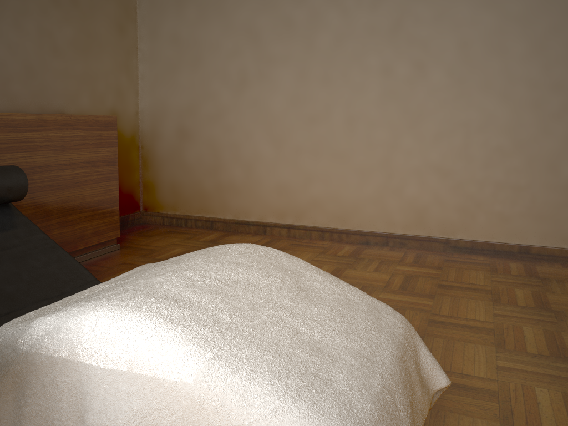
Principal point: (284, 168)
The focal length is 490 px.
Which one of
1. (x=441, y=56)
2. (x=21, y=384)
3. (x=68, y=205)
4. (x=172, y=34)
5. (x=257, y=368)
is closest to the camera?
(x=257, y=368)

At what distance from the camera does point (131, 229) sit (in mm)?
3931

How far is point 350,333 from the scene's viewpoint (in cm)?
106

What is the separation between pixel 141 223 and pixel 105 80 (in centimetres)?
123

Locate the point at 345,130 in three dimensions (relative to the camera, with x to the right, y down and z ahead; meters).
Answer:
(0.44, -0.27, 3.48)

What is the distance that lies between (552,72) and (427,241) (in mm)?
1306

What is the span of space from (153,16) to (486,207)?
292 cm

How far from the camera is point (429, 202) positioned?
3305 mm

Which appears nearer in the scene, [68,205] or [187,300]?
[187,300]

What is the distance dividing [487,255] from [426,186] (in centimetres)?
59

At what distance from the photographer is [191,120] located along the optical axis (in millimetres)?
3935

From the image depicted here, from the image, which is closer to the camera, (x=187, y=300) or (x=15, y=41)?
(x=187, y=300)

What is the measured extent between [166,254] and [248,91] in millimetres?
1367

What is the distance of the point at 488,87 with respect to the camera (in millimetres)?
3111

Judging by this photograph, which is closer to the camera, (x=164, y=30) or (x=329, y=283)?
(x=329, y=283)

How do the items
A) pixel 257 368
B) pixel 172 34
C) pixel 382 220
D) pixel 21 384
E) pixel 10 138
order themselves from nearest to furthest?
1. pixel 257 368
2. pixel 21 384
3. pixel 10 138
4. pixel 382 220
5. pixel 172 34

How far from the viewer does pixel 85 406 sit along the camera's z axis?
88cm

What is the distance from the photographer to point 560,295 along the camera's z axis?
96.8 inches

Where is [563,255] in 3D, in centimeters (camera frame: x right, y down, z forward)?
(173, 53, 303)

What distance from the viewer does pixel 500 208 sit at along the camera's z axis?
3.15 meters

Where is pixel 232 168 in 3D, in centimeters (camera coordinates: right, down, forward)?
(-40, 0, 384)

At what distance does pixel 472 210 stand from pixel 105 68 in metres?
2.84

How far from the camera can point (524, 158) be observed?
307 cm
